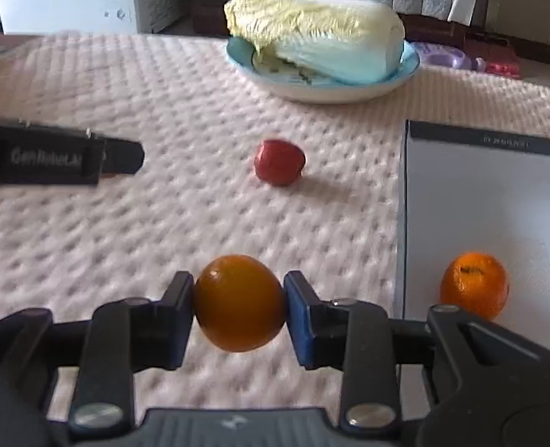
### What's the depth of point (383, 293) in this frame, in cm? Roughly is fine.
26 cm

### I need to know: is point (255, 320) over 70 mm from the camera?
yes

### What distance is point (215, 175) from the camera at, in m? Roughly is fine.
0.34 m

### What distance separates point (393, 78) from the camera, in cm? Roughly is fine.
43 cm

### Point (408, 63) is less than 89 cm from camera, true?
yes

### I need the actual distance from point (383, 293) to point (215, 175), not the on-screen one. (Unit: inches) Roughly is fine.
6 in

